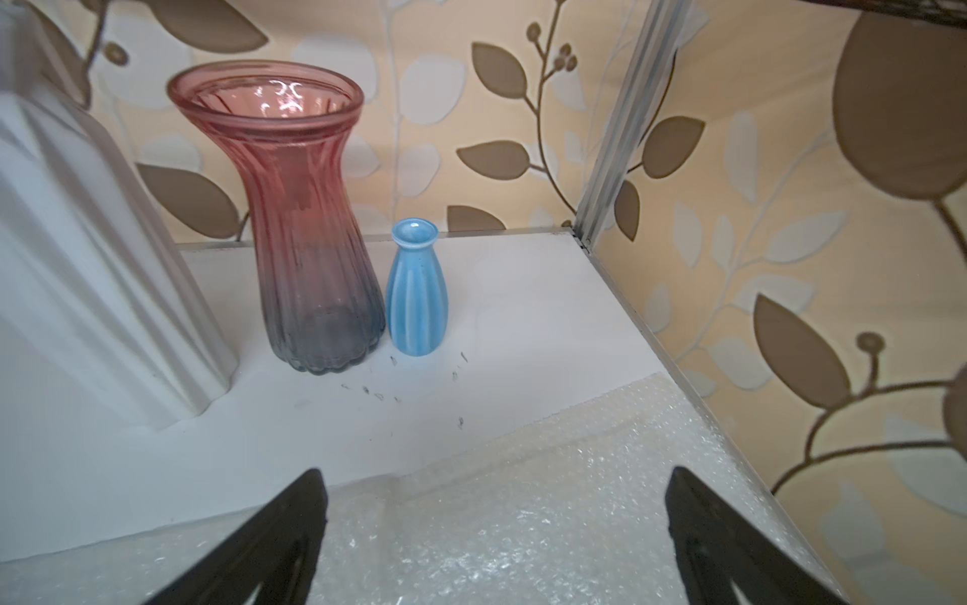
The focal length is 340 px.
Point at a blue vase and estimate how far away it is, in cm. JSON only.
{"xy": [418, 305], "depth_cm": 30.1}
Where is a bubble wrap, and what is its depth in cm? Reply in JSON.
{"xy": [532, 520], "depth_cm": 26.3}
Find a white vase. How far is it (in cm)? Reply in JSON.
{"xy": [102, 299], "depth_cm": 19.1}
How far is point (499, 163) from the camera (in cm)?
49.2
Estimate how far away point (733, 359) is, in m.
0.365
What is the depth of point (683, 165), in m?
0.422
